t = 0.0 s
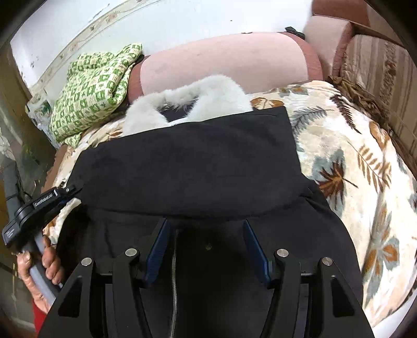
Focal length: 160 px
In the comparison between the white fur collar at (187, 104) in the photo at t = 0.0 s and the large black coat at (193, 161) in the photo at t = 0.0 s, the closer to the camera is the large black coat.
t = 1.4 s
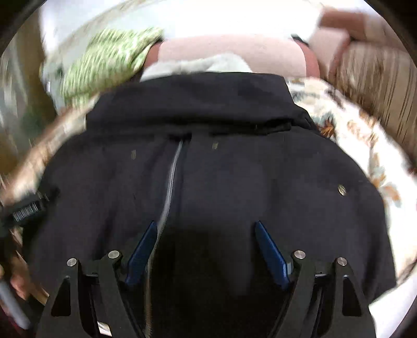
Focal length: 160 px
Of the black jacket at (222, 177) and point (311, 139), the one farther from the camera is point (311, 139).
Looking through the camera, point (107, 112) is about 234 millimetres away.
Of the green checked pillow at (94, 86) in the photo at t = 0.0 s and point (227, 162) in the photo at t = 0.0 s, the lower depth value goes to point (227, 162) in the photo at t = 0.0 s.
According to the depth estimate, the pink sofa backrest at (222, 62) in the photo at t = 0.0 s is 434 millimetres from the camera.
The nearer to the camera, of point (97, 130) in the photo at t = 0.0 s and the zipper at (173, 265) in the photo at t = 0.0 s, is the zipper at (173, 265) in the photo at t = 0.0 s.
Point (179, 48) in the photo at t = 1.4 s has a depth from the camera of 488 millimetres.
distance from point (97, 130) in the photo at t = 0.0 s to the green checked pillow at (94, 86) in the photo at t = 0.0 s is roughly 206 millimetres
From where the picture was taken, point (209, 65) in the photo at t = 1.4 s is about 390 millimetres away.
